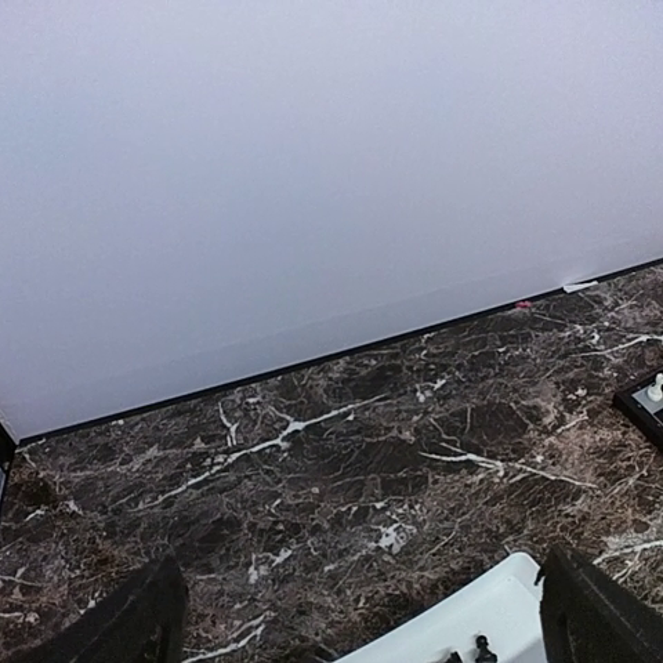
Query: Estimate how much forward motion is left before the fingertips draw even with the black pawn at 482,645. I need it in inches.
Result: approx. 4.0 inches
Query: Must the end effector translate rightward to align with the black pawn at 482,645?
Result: yes
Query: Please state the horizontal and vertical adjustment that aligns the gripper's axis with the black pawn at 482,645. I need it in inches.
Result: right: 3.5 inches, down: 8.9 inches
